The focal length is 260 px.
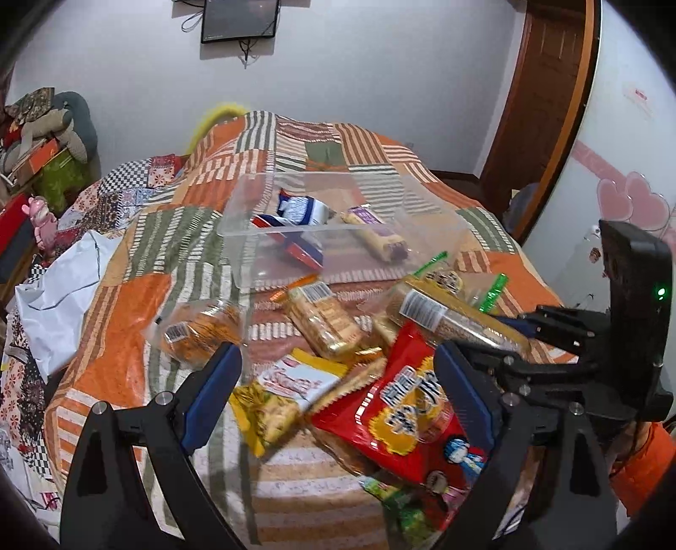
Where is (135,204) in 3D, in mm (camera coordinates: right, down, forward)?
(-704, -237, 674)

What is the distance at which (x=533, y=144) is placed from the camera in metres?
1.385

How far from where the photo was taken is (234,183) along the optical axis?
0.470 m

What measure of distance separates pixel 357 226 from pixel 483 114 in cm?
225.7

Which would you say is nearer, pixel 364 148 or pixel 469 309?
pixel 469 309

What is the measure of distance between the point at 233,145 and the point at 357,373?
608mm

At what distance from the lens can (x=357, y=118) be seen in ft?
4.828

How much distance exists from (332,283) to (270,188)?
169mm

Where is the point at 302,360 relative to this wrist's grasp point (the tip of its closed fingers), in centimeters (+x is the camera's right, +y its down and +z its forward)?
(-2.8, 3.3, 6.3)

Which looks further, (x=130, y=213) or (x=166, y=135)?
(x=166, y=135)

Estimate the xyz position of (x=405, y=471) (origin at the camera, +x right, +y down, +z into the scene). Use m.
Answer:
(0.034, 0.102, 0.102)

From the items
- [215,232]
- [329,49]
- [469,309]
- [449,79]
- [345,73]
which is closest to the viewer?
[469,309]

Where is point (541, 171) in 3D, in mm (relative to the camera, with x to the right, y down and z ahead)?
(1518, -765, 1392)

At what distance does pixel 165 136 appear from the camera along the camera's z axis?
1.107 meters

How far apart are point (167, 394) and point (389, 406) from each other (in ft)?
0.360

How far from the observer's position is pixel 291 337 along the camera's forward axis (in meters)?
0.222

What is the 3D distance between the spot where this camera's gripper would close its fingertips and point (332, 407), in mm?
38

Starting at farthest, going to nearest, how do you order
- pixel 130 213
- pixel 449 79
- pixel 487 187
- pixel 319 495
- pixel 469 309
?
pixel 487 187 → pixel 449 79 → pixel 130 213 → pixel 469 309 → pixel 319 495

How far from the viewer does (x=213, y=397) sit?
77 mm

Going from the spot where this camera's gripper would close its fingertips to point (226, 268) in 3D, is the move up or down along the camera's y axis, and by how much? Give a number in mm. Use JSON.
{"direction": "up", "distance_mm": 40}

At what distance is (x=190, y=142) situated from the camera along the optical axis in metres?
1.206

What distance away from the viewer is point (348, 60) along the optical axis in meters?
1.148

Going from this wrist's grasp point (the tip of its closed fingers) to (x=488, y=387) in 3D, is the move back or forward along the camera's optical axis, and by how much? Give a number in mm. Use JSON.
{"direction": "back", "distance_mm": 57}

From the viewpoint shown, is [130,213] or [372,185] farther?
[130,213]

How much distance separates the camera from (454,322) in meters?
0.162

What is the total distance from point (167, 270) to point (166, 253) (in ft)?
0.081

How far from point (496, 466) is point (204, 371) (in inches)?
3.84
